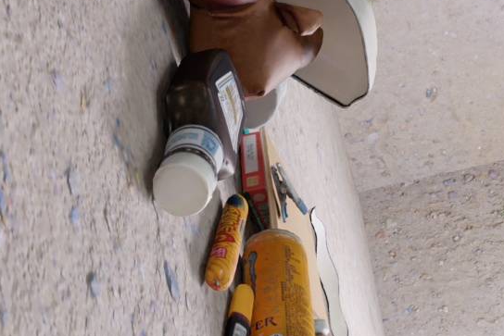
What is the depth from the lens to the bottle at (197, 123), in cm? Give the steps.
Edge pixels: (213, 48), (187, 216)
Real size parallel to the image plane ~ 11.9 cm
Size in pixels = sqrt((213 - 187)**2 + (216 - 48)**2) = 170 px
Focal length ~ 850 px
Distance from the camera = focal length * real size / size in pixels = 850 * 11.9 / 170 = 59.5 cm
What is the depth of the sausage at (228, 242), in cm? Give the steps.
Edge pixels: (242, 195), (214, 290)
Real size parallel to the image plane ~ 7.7 cm
Size in pixels = sqrt((242 - 214)**2 + (290 - 195)**2) = 99 px
Distance from the camera = focal length * real size / size in pixels = 850 * 7.7 / 99 = 66.1 cm
